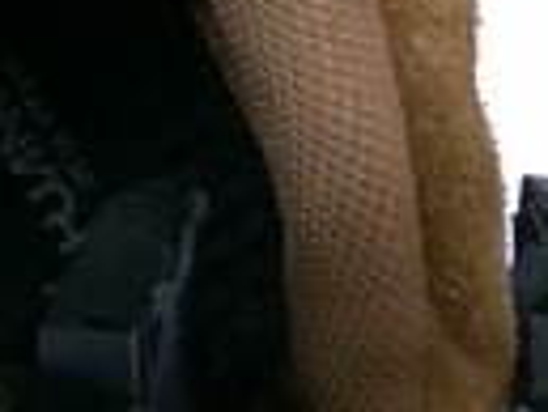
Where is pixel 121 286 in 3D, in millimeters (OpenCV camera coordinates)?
(-13, 7, 80)

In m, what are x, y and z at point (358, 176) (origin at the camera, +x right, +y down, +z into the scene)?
(0.007, -0.002, 0.071)

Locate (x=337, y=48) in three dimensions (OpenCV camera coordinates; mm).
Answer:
(5, -12, 68)

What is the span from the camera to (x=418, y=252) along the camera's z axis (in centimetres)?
7.3

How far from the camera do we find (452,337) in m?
0.075

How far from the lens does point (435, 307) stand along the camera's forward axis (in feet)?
0.245

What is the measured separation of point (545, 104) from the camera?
0.714 feet

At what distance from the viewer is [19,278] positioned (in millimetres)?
153

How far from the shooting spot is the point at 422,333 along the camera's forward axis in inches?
2.96

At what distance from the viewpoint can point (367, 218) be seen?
0.072 meters

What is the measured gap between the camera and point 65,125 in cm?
15.5

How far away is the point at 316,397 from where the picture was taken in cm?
7.9
